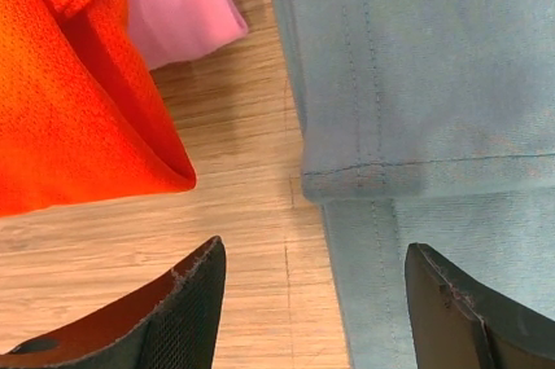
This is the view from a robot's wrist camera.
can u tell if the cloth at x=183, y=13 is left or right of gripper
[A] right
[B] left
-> [B] left
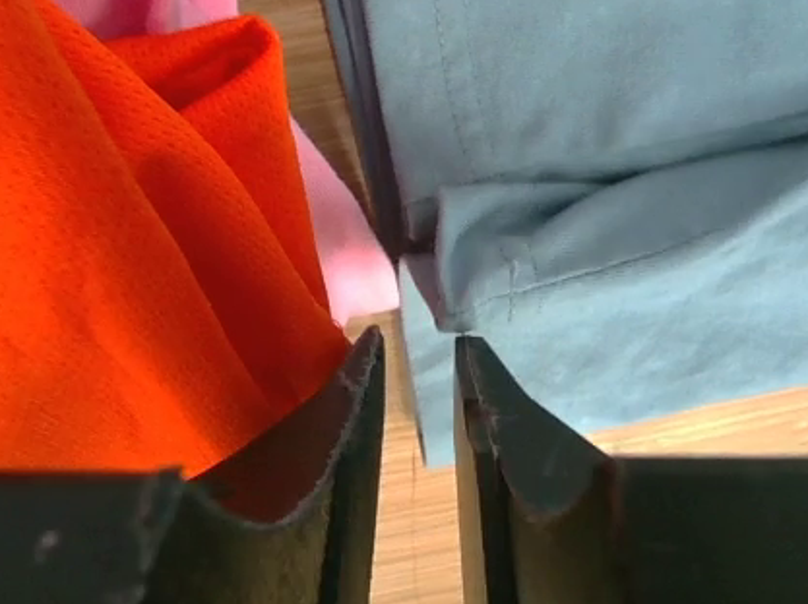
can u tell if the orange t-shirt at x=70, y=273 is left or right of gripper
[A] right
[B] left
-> [B] left
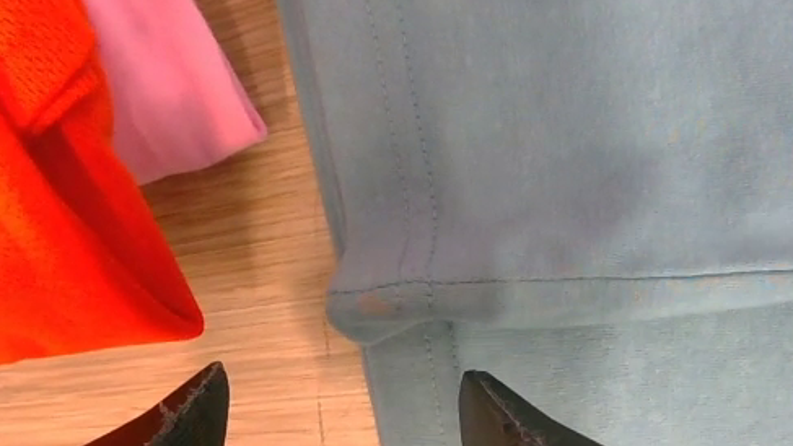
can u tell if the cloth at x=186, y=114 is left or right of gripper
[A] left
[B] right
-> [A] left
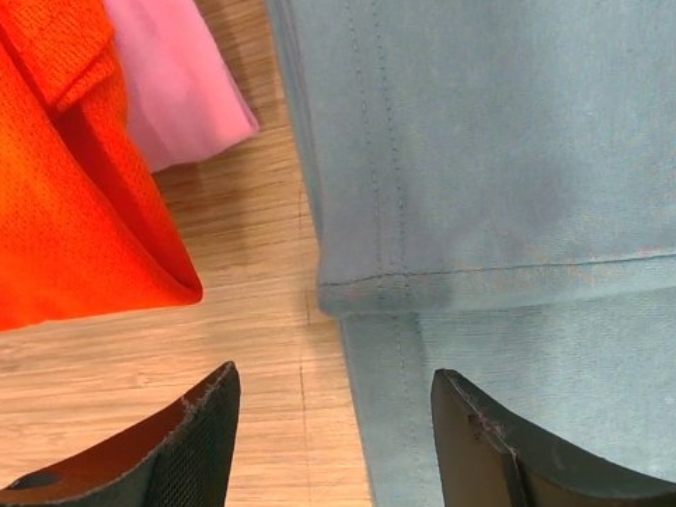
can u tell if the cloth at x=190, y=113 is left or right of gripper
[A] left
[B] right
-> [A] left
